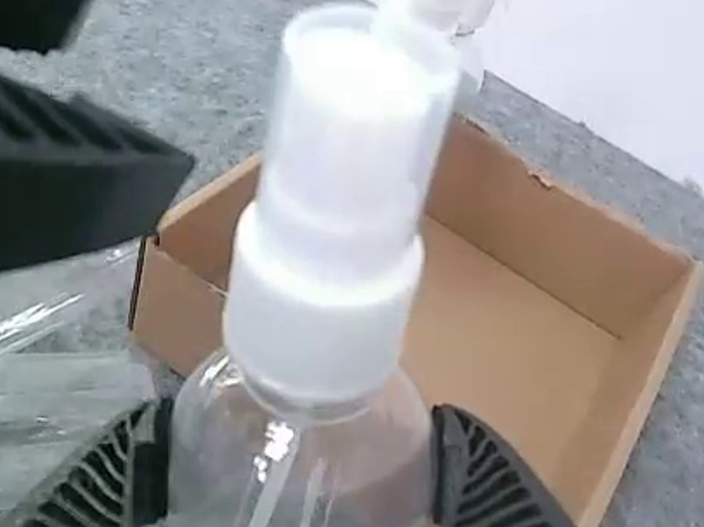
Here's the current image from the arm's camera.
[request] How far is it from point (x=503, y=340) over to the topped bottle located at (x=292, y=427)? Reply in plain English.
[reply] As the crow flies, point (x=503, y=340) to the topped bottle located at (x=292, y=427) is 24.0 cm.
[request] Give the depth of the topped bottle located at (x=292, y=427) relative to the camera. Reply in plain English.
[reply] The distance from the camera to the topped bottle located at (x=292, y=427) is 9.9 cm.
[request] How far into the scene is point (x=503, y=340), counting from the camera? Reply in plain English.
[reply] The camera is separated from point (x=503, y=340) by 32.8 cm.
